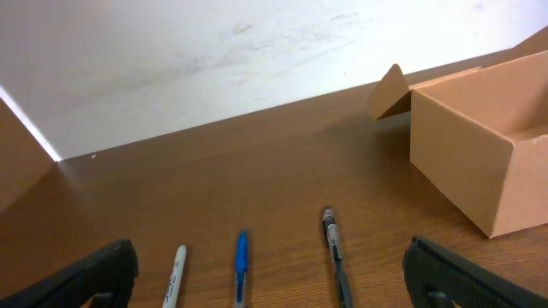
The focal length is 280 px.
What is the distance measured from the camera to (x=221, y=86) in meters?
0.593

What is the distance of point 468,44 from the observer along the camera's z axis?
56.7 cm

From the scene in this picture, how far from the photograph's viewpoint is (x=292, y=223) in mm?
319

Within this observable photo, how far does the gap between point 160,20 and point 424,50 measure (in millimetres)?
528

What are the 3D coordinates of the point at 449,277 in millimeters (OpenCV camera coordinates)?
(46, 32, 72)

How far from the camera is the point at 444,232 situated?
0.861 feet

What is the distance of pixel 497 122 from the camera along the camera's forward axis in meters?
0.346

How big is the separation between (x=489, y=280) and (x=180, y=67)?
597mm

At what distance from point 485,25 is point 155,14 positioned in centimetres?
64.2

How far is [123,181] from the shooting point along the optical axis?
1.650 ft

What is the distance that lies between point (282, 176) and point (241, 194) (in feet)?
0.208

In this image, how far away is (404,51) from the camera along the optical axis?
0.571m

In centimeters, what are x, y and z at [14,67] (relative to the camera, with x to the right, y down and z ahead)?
(-52.1, -17.6, 55.2)

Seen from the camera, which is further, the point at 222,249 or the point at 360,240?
the point at 222,249

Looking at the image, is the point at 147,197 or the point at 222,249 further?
the point at 147,197

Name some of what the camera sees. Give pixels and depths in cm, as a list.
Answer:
- black pen [333, 248]: 27.4 cm
- blue pen [241, 265]: 27.7 cm
- white-black marker [175, 275]: 28.8 cm
- white wall [214, 51]: 55.4 cm

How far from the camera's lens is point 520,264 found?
0.222 metres

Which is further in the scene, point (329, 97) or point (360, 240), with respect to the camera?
point (329, 97)
